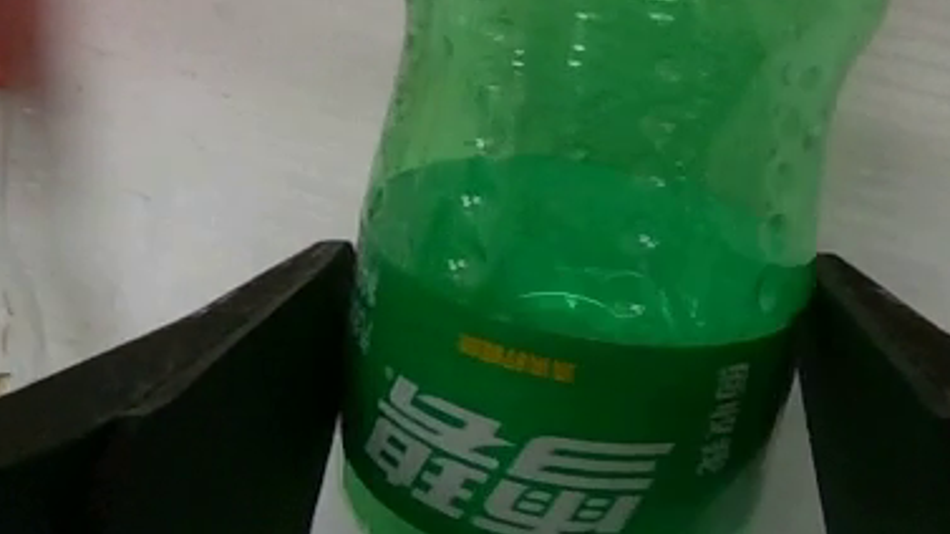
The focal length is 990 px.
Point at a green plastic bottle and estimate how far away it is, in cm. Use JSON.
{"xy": [631, 132], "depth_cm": 10.8}
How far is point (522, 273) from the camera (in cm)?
10.9
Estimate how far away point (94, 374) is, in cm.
9.4
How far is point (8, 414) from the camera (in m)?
0.08
